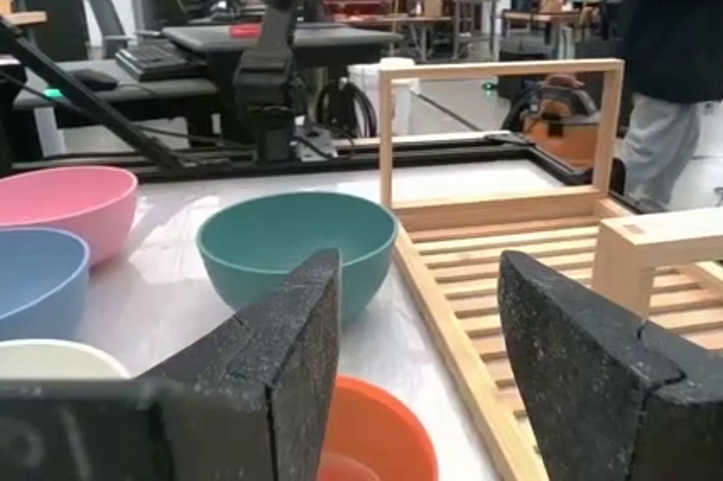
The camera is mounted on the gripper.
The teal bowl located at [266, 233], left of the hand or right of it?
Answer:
left
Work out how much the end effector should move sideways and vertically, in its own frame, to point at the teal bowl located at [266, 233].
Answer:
left: 4.0 inches, down: 5.9 inches
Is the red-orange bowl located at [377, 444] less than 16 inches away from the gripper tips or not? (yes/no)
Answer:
yes
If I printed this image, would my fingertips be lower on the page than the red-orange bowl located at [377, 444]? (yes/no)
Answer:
no
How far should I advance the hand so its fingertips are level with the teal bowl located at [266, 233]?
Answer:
12.9 inches
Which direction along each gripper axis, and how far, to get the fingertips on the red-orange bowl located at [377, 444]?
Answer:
left: 0.3 inches, down: 6.2 inches, forward: 4.3 inches
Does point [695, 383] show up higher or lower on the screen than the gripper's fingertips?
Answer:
lower
